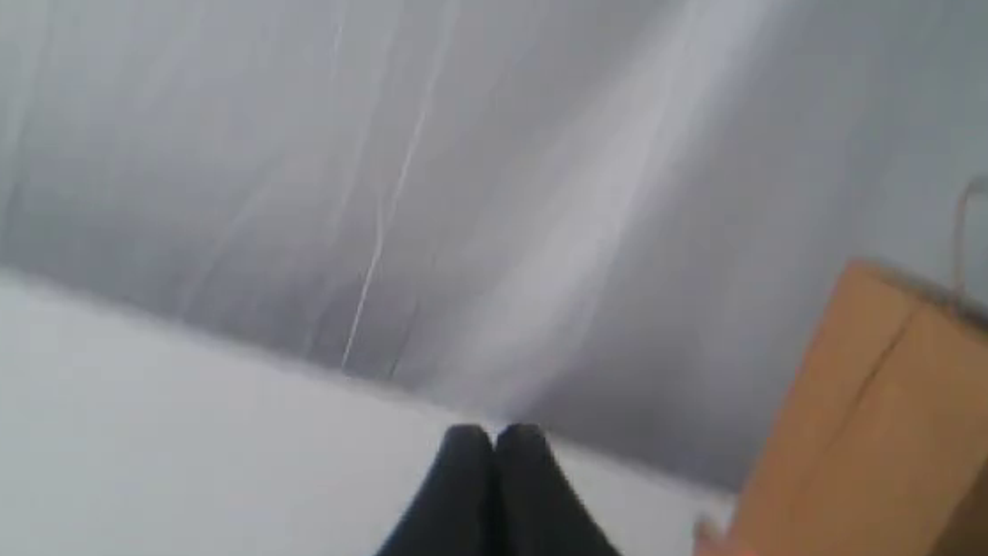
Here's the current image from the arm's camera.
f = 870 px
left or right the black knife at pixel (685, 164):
Not in this picture.
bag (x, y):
(918, 475)
